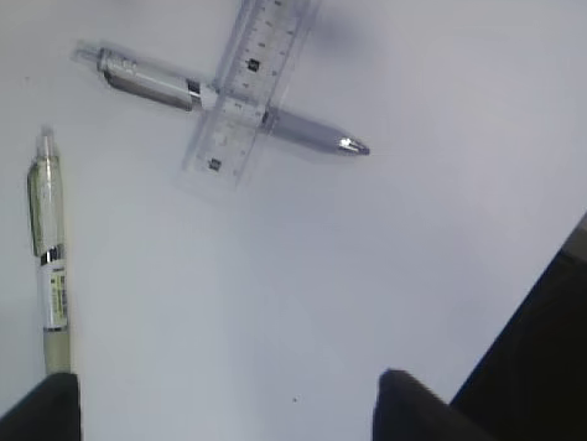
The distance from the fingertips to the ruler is 0.23 m.
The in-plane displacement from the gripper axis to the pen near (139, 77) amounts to 0.04 m left and 0.05 m up.
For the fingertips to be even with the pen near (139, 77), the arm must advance 0.20 m.
